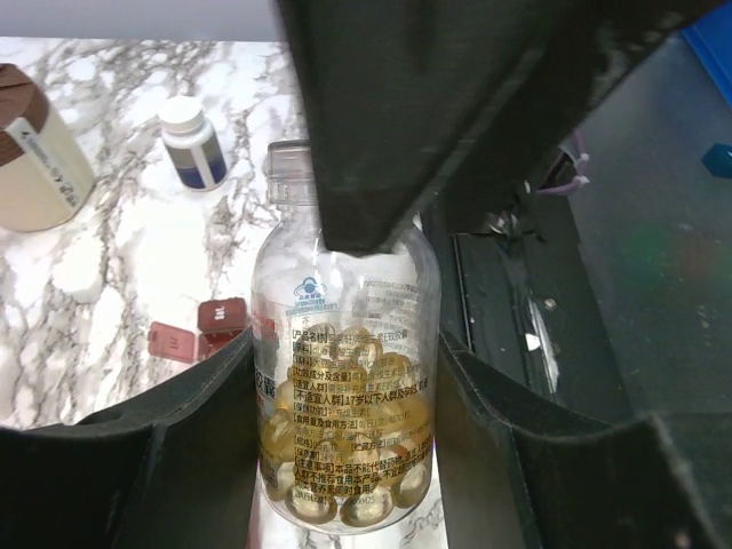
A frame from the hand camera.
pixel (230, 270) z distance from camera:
428mm.
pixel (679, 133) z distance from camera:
549mm.
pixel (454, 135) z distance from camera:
68mm.
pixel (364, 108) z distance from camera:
70mm.
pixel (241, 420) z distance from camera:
110mm.
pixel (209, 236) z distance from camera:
448mm.
